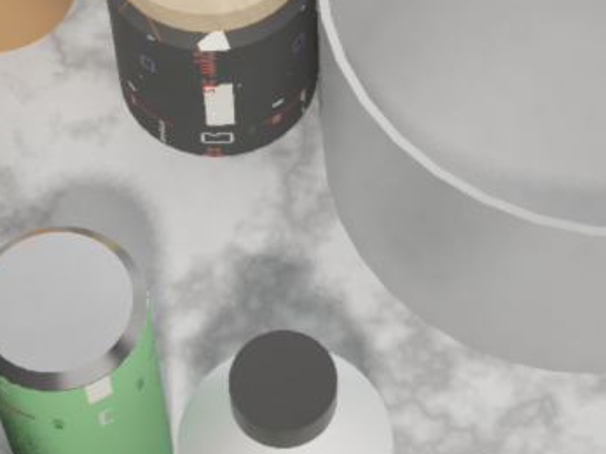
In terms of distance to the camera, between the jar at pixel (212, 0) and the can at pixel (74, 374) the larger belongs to the jar.
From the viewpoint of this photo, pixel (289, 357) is five hundred forty-three millimetres away.
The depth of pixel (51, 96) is seven hundred sixty-three millimetres.
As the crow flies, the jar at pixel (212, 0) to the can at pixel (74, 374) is one hundred fifty-six millimetres.
